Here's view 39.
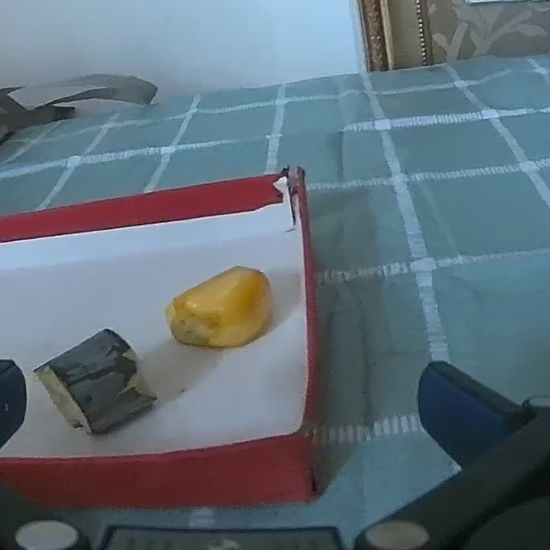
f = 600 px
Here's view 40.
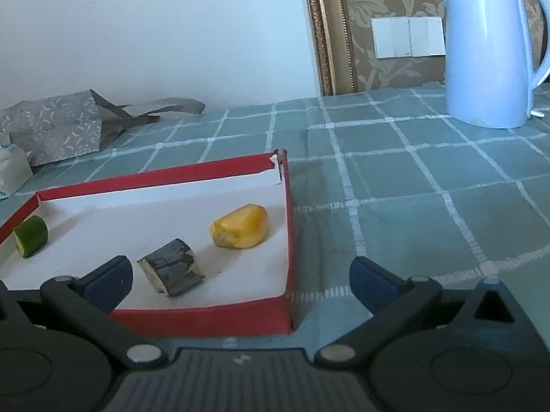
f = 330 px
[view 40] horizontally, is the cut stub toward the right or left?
left
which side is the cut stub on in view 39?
left
